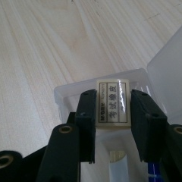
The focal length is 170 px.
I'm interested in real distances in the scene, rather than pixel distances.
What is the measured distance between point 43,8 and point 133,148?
17.3 cm

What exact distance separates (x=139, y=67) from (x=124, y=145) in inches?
2.70

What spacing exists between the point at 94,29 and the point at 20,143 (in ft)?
0.413

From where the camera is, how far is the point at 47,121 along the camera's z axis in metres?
0.137

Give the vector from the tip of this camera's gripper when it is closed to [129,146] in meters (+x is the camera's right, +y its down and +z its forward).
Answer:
(0.016, 0.036, 0.011)

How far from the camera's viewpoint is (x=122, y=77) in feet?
0.476

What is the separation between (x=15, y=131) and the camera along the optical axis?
0.447ft

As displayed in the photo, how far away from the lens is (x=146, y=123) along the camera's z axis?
6.6cm

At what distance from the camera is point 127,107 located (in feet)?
0.297

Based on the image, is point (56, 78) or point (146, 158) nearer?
point (146, 158)

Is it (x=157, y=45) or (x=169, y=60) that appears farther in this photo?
(x=157, y=45)

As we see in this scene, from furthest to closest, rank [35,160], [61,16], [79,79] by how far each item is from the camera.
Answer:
1. [61,16]
2. [79,79]
3. [35,160]

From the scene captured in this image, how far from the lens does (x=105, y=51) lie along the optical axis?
0.515 ft

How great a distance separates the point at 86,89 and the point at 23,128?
61 mm

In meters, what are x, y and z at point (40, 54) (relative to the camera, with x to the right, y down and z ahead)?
(-0.049, -0.036, 0.162)

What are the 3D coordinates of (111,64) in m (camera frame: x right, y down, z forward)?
(0.019, -0.024, 0.151)

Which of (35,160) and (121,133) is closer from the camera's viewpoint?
(35,160)

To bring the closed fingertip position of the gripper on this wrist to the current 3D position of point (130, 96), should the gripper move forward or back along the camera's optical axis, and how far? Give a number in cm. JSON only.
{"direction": "back", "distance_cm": 1.9}

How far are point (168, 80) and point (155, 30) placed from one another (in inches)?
2.76

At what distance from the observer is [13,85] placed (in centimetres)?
15.2

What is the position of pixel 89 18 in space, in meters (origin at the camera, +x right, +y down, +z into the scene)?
(-0.001, -0.077, 0.174)

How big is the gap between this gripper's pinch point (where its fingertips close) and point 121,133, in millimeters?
32

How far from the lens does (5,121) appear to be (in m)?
0.140

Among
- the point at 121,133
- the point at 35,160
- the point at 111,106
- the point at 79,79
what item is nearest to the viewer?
the point at 35,160

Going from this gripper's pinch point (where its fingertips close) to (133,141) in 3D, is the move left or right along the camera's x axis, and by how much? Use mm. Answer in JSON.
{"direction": "right", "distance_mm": 20}

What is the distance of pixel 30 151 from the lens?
0.129 m

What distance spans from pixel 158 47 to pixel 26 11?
149 mm
